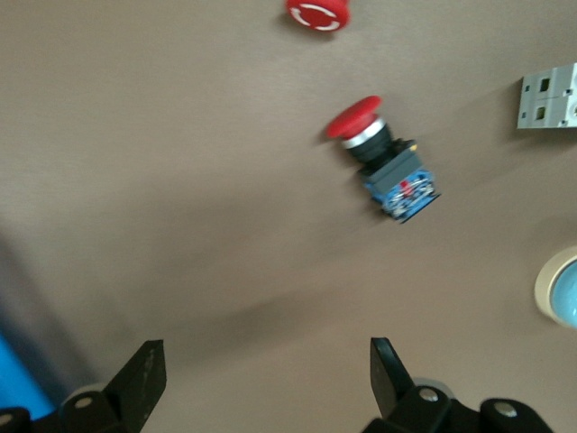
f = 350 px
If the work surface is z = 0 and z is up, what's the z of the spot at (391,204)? 2.8 centimetres
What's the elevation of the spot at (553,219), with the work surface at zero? 0.0 centimetres
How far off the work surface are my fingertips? 9.2 centimetres
